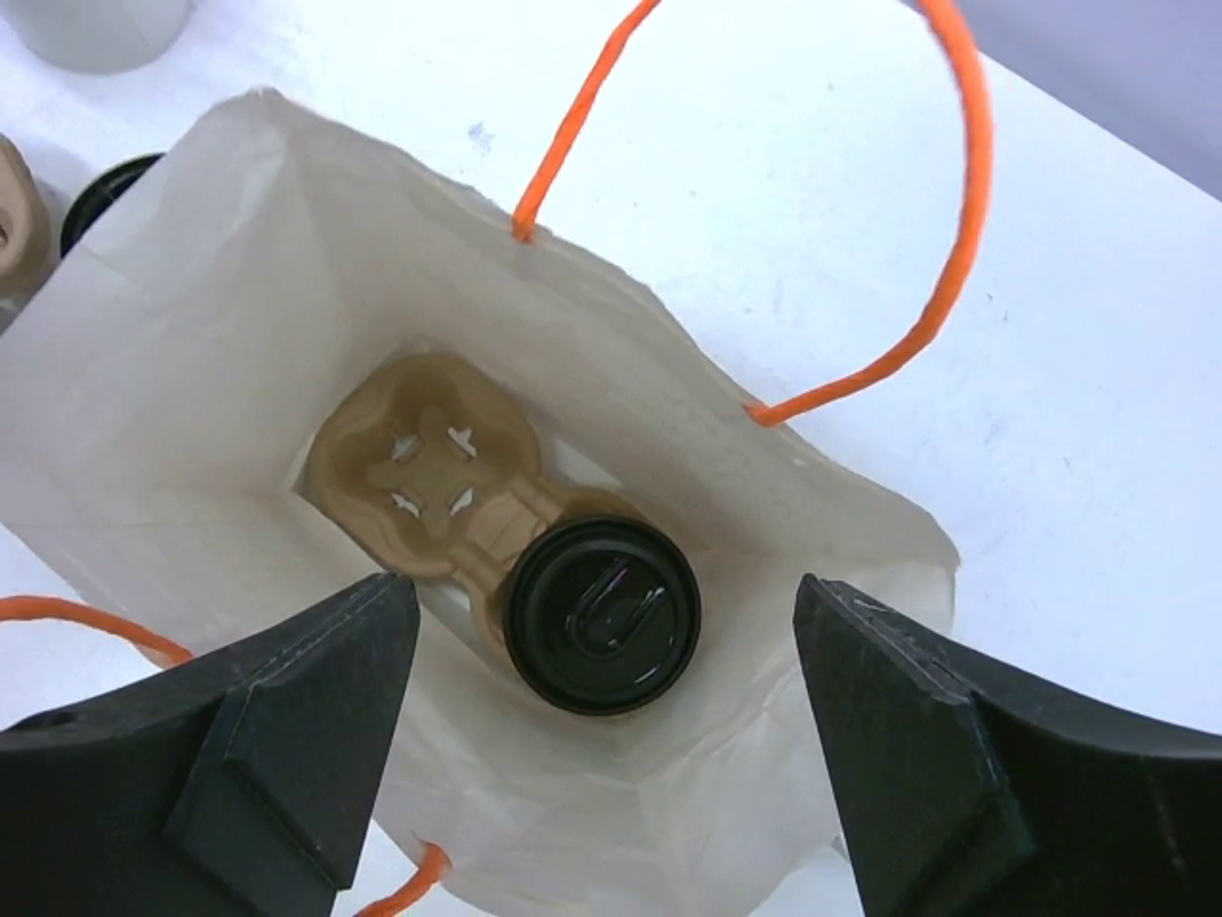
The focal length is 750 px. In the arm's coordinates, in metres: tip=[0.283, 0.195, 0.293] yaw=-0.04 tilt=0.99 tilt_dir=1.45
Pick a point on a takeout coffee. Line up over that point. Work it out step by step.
Takeout coffee: at (604, 616)
Where the gripper would land: (543, 548)
Offset right in the image: about 0.027 m
Offset up in the image: about -0.028 m
Image right, in the arm's axes = (cos(yaw), sin(yaw)) = (cos(-0.04), sin(-0.04)) = (0.999, -0.040)
Image up, in the arm's axes = (-sin(yaw), cos(yaw)) = (0.040, 0.999)
Move = offset right * image right + offset up * image up = 0.027 * (0.999, -0.040) + (-0.028) * (0.040, 0.999) = (0.026, -0.029) m
New position = tip + move = (0.283, 0.195) + (0.026, -0.029) = (0.309, 0.166) m
Distance to move = sqrt(0.026^2 + (-0.029)^2) = 0.039 m
Lined up before moving (within 0.02 m)? 0.039 >= 0.02, so no
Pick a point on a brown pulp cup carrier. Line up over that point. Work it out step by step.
Brown pulp cup carrier: at (432, 459)
Where the gripper would land: (543, 548)
Offset right in the image: about -0.058 m
Offset up in the image: about 0.051 m
Image right, in the arm's axes = (cos(yaw), sin(yaw)) = (cos(-0.04), sin(-0.04)) = (0.999, -0.040)
Image up, in the arm's axes = (-sin(yaw), cos(yaw)) = (0.040, 0.999)
Move = offset right * image right + offset up * image up = -0.058 * (0.999, -0.040) + 0.051 * (0.040, 0.999) = (-0.056, 0.053) m
New position = tip + move = (0.283, 0.195) + (-0.056, 0.053) = (0.227, 0.248) m
Distance to move = sqrt((-0.056)^2 + 0.053^2) = 0.077 m
Lined up before moving (within 0.02 m)? 0.077 >= 0.02, so no
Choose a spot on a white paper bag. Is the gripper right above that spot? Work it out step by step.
White paper bag: at (228, 325)
Where the gripper would land: (543, 548)
Offset right in the image: about -0.102 m
Offset up in the image: about 0.066 m
Image right, in the arm's axes = (cos(yaw), sin(yaw)) = (cos(-0.04), sin(-0.04)) = (0.999, -0.040)
Image up, in the arm's axes = (-sin(yaw), cos(yaw)) = (0.040, 0.999)
Move = offset right * image right + offset up * image up = -0.102 * (0.999, -0.040) + 0.066 * (0.040, 0.999) = (-0.099, 0.070) m
New position = tip + move = (0.283, 0.195) + (-0.099, 0.070) = (0.184, 0.265) m
Distance to move = sqrt((-0.099)^2 + 0.070^2) = 0.121 m
Lined up (within 0.02 m)? 0.121 >= 0.02, so no
